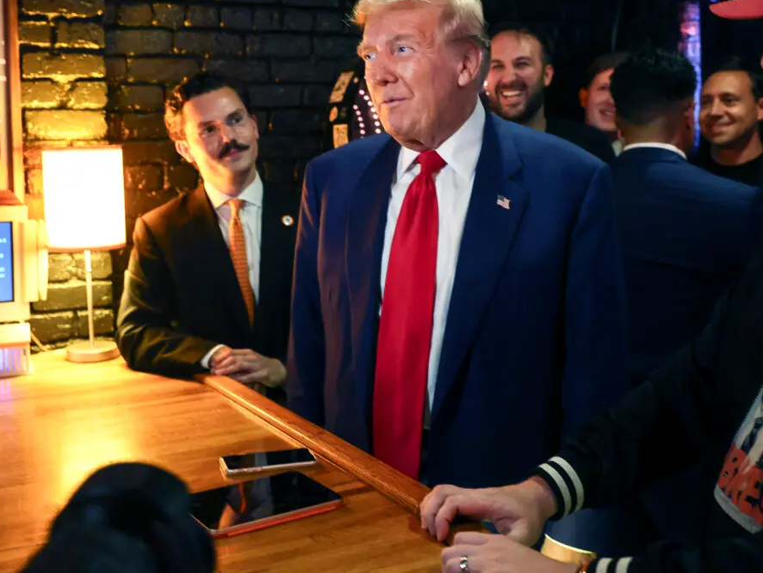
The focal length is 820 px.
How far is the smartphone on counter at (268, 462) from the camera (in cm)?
158.3
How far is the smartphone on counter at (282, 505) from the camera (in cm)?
137.5
